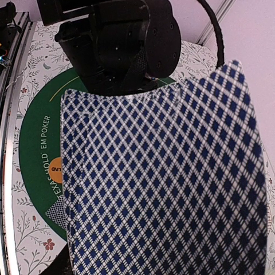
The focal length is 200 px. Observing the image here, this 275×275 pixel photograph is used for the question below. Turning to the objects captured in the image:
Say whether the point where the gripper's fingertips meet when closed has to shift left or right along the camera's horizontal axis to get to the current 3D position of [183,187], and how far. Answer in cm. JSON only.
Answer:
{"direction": "right", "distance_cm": 1.9}

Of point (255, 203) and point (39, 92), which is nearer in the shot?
point (255, 203)

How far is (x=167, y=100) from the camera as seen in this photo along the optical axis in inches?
2.82

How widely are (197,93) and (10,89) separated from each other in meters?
0.426

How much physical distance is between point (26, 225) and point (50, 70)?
0.344 m

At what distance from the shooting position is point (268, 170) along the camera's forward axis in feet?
1.707

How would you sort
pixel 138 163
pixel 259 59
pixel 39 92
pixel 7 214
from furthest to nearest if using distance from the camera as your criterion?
pixel 259 59 → pixel 39 92 → pixel 7 214 → pixel 138 163

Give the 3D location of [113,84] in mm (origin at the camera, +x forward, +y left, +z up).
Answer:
(199, 25, 56)

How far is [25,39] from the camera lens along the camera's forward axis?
0.446 m

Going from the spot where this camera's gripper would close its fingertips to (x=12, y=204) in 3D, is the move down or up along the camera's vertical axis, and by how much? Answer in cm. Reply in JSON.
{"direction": "down", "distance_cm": 5.8}

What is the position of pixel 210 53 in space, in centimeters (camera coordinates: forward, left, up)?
(74.2, -31.2, 35.5)

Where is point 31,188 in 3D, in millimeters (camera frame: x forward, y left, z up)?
(283, 175, -85)

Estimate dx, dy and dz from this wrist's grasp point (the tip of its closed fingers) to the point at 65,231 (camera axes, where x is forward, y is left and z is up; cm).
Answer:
(17.7, 10.9, -9.9)

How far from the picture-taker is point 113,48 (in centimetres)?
14.4

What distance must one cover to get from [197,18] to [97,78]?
0.721m

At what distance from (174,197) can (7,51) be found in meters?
0.526

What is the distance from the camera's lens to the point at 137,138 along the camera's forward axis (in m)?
0.070

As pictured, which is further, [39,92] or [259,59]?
[259,59]

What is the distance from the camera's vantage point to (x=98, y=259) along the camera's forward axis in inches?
2.43

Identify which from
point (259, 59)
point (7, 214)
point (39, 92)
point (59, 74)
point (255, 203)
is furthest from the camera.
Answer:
point (259, 59)

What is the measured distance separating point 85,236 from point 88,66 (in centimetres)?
16.9

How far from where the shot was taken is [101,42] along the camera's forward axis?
151 millimetres

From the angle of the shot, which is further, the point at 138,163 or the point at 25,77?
the point at 25,77

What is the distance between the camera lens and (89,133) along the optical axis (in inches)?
2.89

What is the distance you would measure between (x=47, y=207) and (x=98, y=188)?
10.49 inches

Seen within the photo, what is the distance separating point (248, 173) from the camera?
5.0 cm

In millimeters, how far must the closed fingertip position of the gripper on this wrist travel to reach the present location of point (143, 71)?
114
